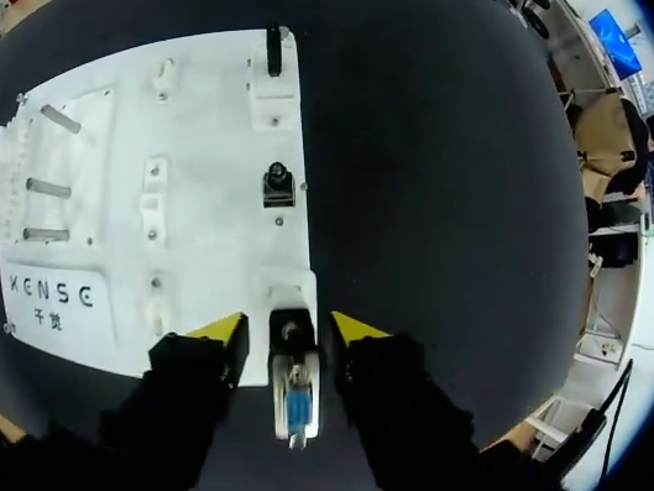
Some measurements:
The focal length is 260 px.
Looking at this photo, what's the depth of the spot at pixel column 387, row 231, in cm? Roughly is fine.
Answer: 17 cm
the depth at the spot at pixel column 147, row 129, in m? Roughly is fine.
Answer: 0.13 m
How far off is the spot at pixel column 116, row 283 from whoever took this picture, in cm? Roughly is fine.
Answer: 13 cm
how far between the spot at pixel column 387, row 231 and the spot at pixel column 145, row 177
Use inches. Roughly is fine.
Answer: 6 in
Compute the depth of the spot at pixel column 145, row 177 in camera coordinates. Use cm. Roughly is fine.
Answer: 13 cm
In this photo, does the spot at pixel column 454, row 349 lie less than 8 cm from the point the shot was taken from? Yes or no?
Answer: No
